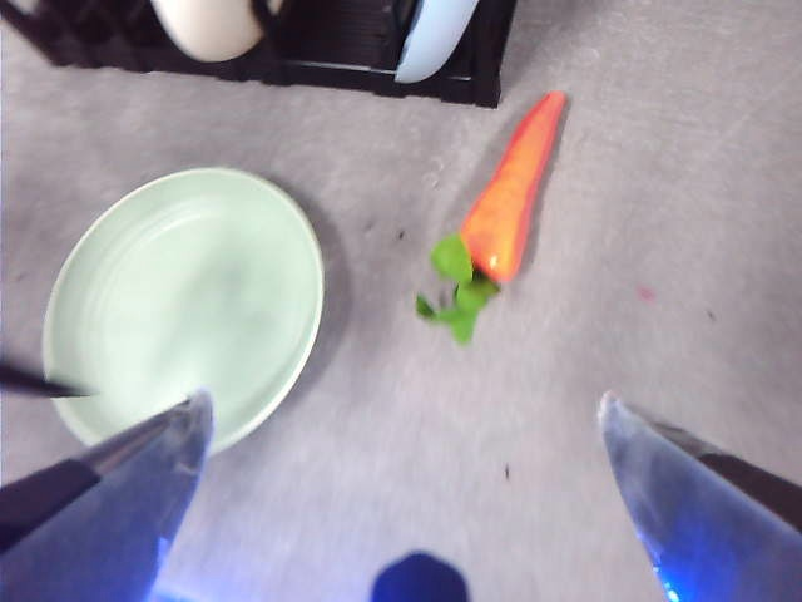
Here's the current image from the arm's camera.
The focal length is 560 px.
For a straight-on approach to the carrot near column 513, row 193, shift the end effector 6.3 cm right and 0.7 cm up.
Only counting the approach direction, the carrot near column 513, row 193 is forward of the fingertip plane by 23.2 cm.
